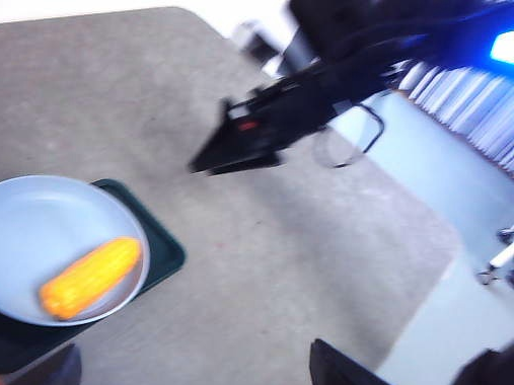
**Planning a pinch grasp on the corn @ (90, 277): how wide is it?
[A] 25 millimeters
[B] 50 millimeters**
[B]

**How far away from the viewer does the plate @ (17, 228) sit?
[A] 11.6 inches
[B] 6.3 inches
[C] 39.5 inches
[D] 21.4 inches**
[D]

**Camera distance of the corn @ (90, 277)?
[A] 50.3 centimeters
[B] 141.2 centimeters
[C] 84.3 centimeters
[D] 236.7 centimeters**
[A]

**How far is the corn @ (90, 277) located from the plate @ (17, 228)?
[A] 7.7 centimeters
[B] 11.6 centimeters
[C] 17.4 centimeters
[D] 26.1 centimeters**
[B]

